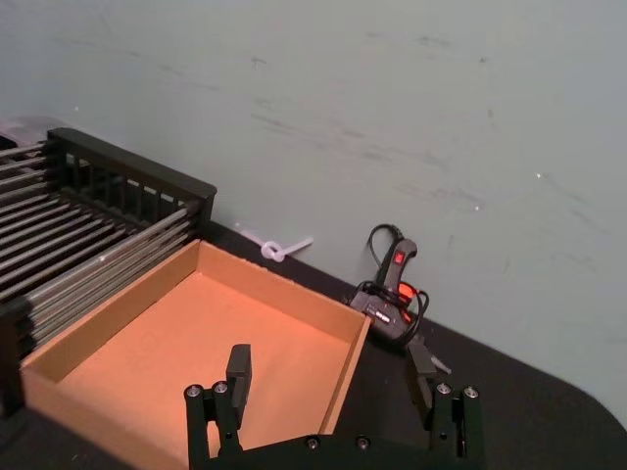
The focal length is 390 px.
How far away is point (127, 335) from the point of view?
12.90 inches

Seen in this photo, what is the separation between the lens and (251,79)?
16.89 inches

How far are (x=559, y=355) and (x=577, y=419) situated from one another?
6.6 centimetres

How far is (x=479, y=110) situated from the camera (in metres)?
0.36

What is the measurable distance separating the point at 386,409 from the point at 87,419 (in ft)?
0.75

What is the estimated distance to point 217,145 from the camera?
479mm

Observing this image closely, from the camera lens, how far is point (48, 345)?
257mm

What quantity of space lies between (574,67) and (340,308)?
295 millimetres

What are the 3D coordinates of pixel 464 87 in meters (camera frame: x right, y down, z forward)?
(0.139, -0.143, 0.357)

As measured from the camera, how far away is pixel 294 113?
16.71 inches

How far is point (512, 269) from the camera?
1.333 ft

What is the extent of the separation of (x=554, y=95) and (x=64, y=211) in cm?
52.1

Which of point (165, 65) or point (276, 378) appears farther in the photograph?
point (165, 65)

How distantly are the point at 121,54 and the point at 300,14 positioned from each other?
9.88 inches

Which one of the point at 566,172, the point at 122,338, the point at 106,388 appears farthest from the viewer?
the point at 566,172

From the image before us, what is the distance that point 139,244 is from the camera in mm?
329

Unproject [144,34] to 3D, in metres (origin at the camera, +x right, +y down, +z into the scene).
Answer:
(-0.206, -0.249, 0.460)

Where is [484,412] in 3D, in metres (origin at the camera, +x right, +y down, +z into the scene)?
(0.159, 0.163, 0.362)

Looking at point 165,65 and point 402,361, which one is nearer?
point 402,361

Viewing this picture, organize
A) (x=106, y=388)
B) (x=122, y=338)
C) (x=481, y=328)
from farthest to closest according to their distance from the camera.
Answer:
(x=481, y=328) > (x=122, y=338) > (x=106, y=388)

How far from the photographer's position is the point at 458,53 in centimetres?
34.8

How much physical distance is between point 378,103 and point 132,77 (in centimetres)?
32.3

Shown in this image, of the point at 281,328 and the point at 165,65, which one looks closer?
the point at 281,328
